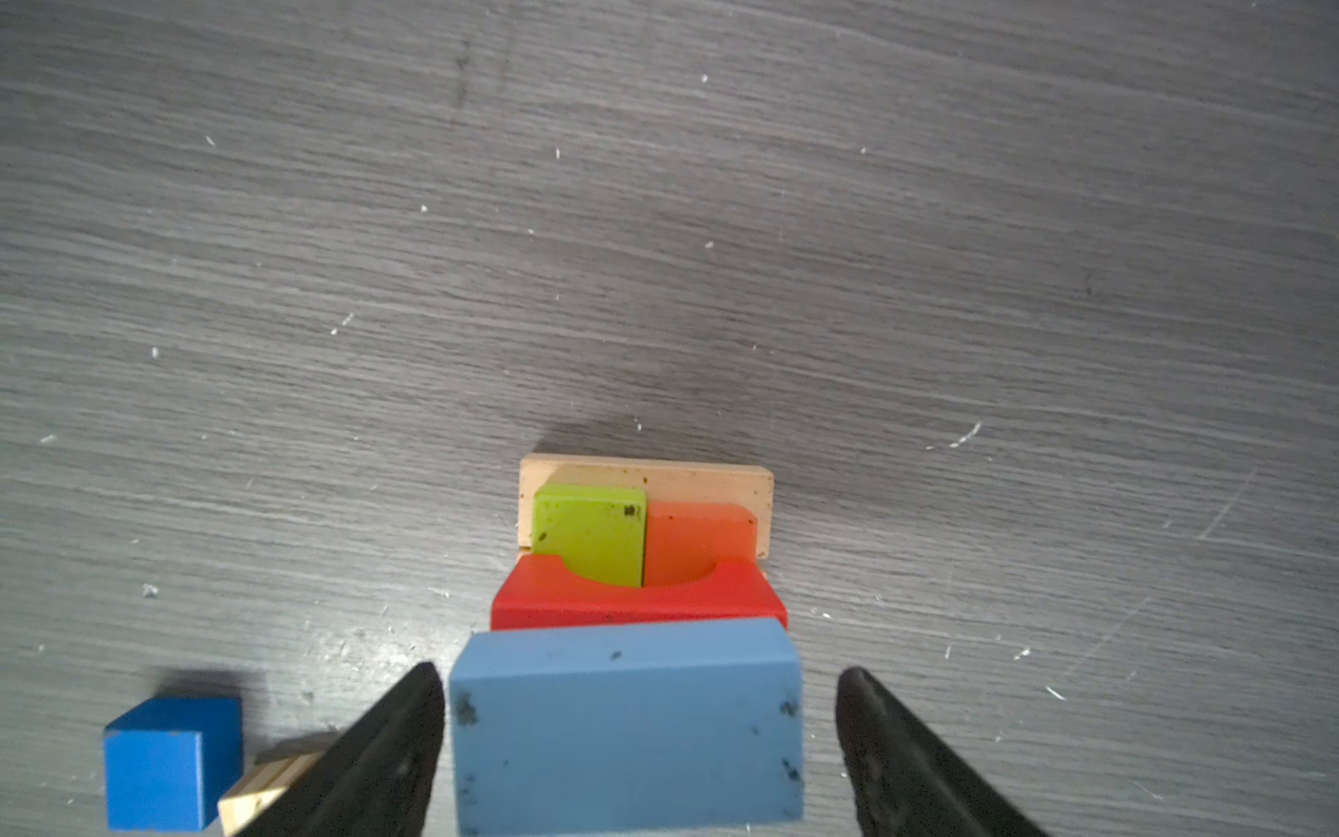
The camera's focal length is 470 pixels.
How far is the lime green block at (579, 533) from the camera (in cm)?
12.5
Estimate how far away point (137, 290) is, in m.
0.144
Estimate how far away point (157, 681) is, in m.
0.153
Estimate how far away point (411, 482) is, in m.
0.149
